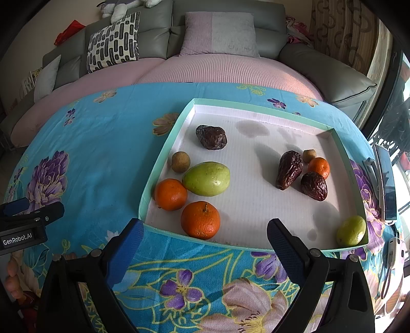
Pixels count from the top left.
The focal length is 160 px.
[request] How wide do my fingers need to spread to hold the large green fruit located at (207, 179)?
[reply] 52mm
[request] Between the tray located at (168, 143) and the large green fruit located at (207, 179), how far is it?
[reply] 80mm
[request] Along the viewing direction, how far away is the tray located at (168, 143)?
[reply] 203mm
